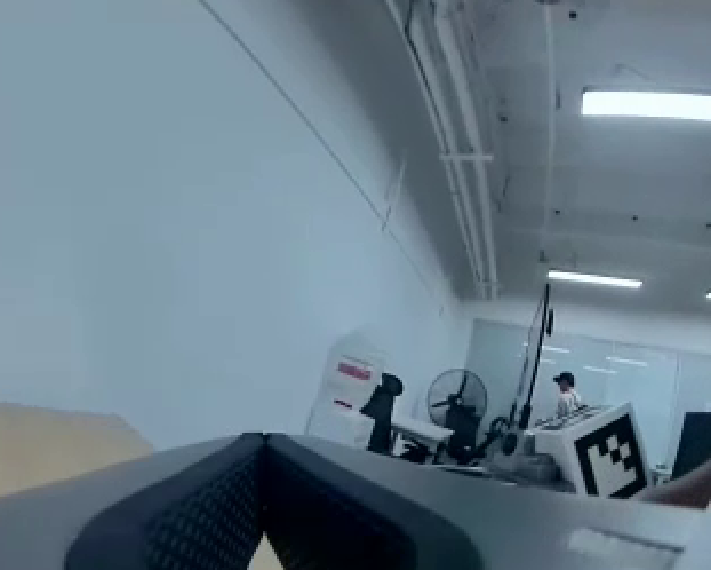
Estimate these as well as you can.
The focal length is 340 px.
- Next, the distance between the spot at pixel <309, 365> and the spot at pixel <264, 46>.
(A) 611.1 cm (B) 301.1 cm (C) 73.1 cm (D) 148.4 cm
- D
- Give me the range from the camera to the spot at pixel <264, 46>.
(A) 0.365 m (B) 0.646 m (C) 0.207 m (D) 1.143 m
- D
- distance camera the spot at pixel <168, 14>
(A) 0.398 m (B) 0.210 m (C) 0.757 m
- C
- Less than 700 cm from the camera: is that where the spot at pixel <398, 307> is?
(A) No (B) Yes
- B
